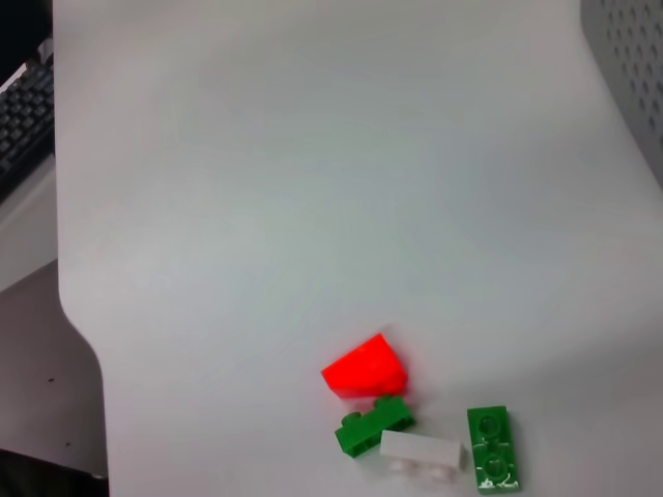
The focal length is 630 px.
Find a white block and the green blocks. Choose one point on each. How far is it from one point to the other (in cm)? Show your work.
White block: at (421, 452), depth ≈ 24.5 cm
Green blocks: at (490, 461), depth ≈ 24.0 cm
Offset in the image plane ≈ 2.6 cm
Depth offset = 24.5 - 24.0 = 0.5 cm
Total distance = √(offset in the image plane² + depth offset²) = √(2.6² + 0.5²) = 2.6 cm
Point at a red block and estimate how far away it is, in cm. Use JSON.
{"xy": [364, 368], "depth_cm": 26.7}
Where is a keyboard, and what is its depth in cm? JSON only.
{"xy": [20, 114], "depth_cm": 72.9}
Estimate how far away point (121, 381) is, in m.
0.316
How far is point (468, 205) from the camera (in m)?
0.300
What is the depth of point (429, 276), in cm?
29.0
